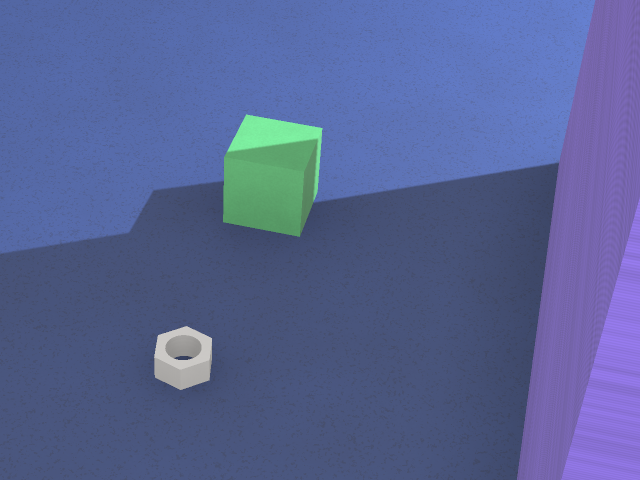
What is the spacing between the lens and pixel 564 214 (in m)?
0.428

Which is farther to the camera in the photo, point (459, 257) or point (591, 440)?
point (459, 257)

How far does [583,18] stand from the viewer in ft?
2.187

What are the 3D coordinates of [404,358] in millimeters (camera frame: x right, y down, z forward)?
(31, 43, 450)

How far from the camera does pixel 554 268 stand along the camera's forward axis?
42.6 centimetres

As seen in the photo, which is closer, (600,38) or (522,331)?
(600,38)

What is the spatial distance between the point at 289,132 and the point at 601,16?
0.136 meters

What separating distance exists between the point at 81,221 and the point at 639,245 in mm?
328

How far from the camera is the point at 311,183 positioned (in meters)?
0.506

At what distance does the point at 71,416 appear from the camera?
418 mm

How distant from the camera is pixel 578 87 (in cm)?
50.7

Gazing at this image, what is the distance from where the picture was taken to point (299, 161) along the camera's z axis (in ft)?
1.599

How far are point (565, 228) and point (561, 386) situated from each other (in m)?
0.120

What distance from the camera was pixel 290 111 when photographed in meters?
0.576

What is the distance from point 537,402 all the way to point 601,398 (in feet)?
0.476

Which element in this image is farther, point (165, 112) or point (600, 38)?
point (165, 112)

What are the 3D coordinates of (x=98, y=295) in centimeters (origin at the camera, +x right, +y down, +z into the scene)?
(-8.4, 2.1, 46.7)

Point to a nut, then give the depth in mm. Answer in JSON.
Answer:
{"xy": [183, 369], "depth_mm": 425}
